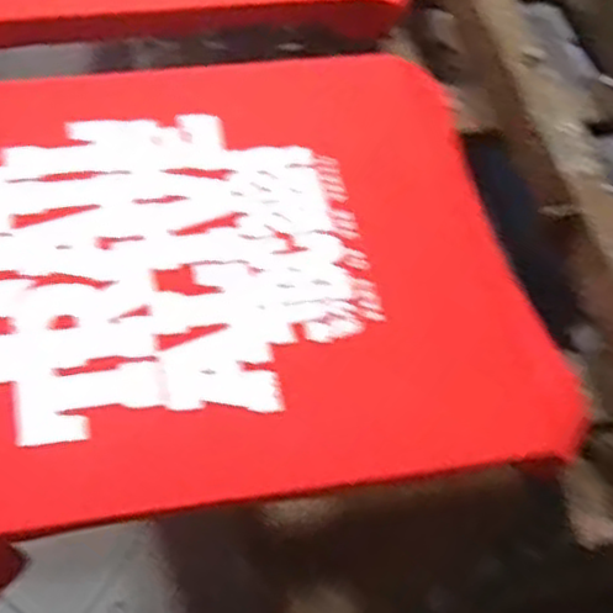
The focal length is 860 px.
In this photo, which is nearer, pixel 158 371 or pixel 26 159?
pixel 158 371

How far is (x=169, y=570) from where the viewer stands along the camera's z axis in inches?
54.27

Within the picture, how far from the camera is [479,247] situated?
0.747 meters

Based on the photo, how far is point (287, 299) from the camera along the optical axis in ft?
2.207

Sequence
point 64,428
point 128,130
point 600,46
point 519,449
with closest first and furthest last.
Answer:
point 64,428, point 519,449, point 128,130, point 600,46

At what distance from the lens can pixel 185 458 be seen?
0.599 m

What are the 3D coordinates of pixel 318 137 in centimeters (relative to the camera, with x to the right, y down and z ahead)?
(1.1, -15.4, 78.1)

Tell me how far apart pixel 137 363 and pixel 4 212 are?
0.568 ft

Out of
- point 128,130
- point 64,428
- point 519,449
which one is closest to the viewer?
point 64,428

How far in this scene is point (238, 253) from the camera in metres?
0.686

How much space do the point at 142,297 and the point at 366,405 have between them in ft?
0.607

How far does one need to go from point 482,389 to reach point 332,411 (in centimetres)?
11.7

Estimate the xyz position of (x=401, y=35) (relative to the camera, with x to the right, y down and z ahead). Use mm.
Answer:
(100, -287, 911)

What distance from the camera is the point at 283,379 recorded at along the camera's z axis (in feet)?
2.092

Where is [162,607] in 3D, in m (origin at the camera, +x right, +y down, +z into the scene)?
(-0.228, 0.470, 1.371)

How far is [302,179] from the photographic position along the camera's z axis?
2.387 ft

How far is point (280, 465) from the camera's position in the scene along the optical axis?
0.606 meters

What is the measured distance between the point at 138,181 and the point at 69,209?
6.2cm

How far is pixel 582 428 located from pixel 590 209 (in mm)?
173

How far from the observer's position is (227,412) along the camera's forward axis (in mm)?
620

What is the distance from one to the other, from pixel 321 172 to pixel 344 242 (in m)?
0.071

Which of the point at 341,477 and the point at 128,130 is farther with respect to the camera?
the point at 128,130

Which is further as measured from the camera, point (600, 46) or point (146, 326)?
point (600, 46)
